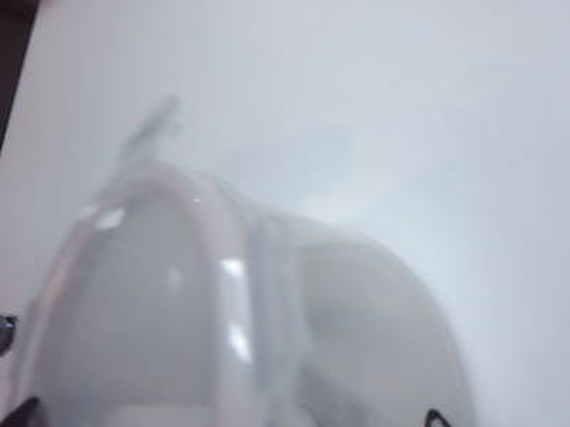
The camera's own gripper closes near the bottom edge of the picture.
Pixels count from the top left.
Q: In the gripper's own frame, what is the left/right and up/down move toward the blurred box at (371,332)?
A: 33 mm to the right, then 84 mm down
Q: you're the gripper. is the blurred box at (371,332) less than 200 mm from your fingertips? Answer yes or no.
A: Yes
